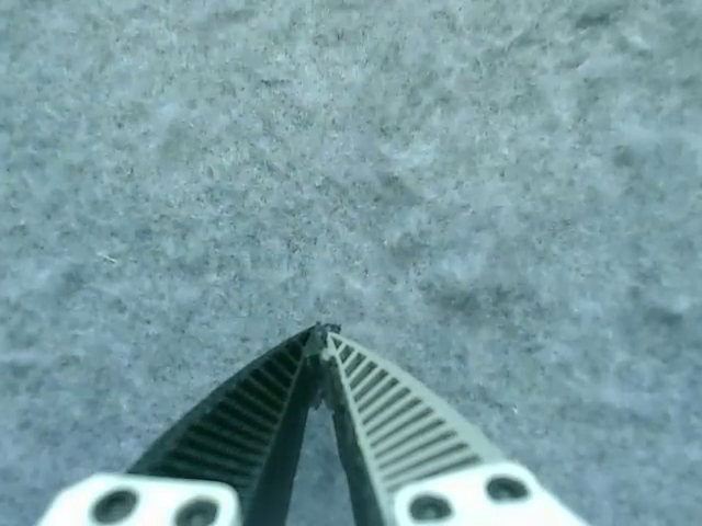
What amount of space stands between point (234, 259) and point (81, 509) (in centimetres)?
8.2

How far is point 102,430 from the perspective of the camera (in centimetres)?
13.7

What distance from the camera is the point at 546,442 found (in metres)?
0.13

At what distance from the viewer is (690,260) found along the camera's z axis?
140mm

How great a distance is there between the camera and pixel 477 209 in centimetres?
14.4

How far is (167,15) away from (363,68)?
0.208ft

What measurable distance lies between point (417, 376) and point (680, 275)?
0.260ft

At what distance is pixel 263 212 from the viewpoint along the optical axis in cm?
14.5

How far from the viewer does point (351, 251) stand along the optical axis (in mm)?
143

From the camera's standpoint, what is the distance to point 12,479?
5.34 inches

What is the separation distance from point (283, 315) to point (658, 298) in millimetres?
105

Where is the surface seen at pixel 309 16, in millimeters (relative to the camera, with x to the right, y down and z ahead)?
(-13, -75, 153)

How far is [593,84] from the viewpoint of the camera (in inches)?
5.83

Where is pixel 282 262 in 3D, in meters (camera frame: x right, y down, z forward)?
(-0.020, 0.000, 0.143)

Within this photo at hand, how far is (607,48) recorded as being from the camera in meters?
0.15

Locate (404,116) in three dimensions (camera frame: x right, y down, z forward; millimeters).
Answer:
(16, -43, 148)

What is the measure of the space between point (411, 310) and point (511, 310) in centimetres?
2.8

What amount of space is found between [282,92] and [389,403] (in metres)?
0.10
